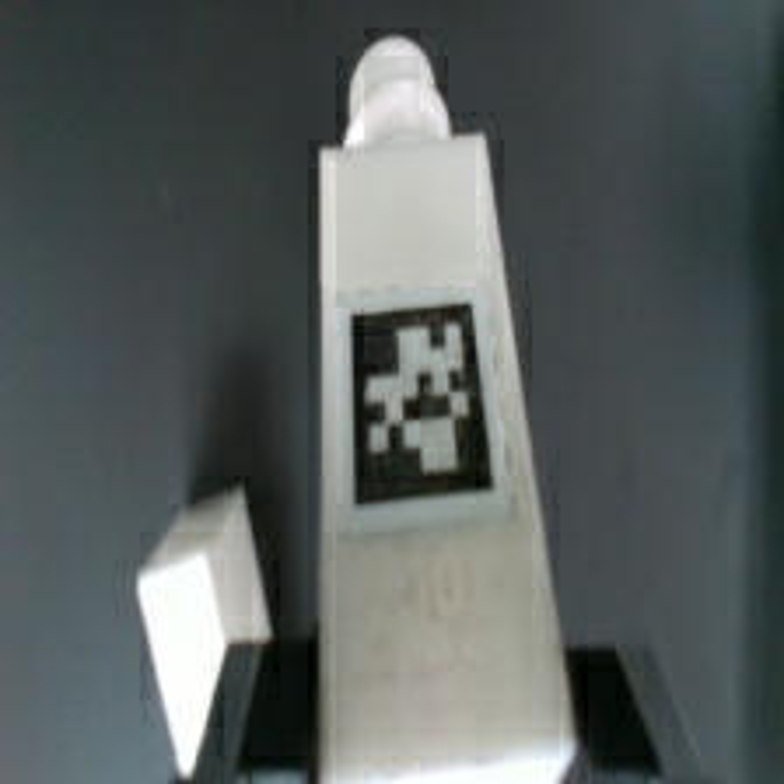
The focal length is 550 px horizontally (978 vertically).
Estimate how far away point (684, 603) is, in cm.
17.6
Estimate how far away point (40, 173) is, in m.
0.17
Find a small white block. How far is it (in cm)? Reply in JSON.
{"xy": [201, 593], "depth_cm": 15.0}
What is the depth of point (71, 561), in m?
0.19
